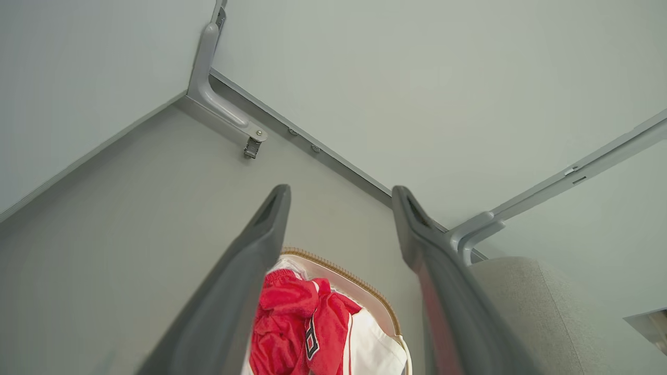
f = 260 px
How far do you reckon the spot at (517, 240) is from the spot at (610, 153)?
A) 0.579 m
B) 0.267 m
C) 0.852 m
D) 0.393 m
D)
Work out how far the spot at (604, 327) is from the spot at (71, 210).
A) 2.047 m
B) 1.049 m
B)
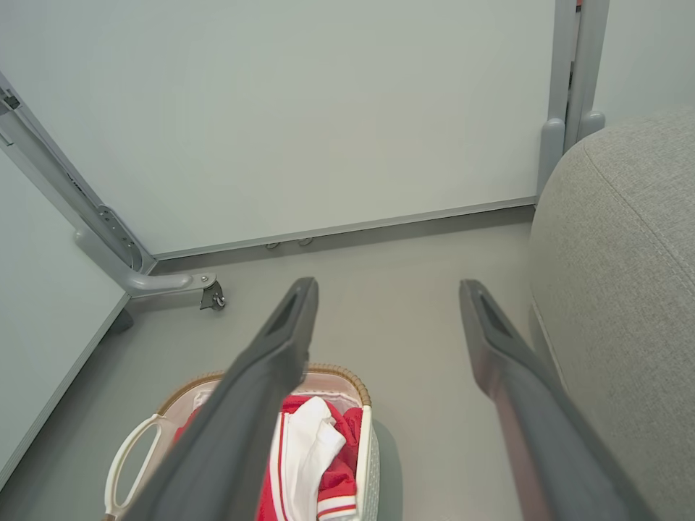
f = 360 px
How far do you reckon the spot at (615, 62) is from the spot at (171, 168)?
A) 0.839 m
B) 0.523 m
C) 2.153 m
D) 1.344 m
A)
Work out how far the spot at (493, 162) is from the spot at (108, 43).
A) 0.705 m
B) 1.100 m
A)
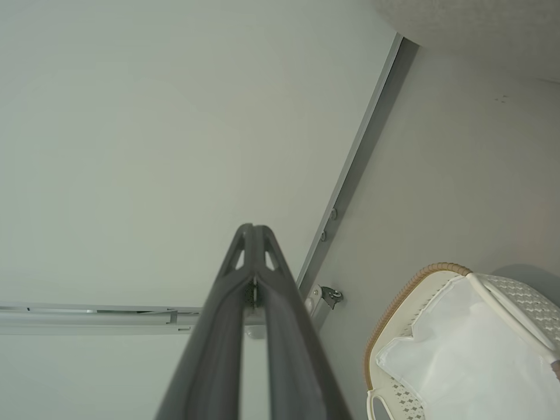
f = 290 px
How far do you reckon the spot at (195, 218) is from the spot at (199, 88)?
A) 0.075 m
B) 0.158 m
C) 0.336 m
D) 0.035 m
C)
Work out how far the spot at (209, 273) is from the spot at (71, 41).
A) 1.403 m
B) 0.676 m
B)
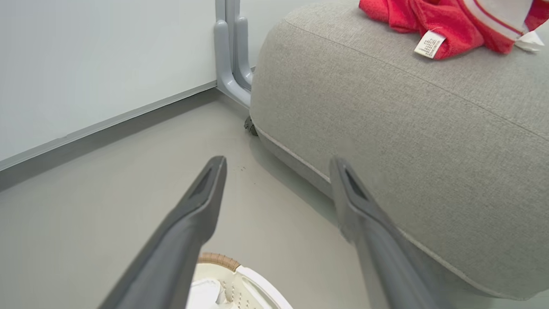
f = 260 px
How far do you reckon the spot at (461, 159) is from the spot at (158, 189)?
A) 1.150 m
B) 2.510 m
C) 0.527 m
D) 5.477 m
C)
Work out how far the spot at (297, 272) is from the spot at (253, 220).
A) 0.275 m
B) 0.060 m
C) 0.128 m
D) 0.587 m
C)
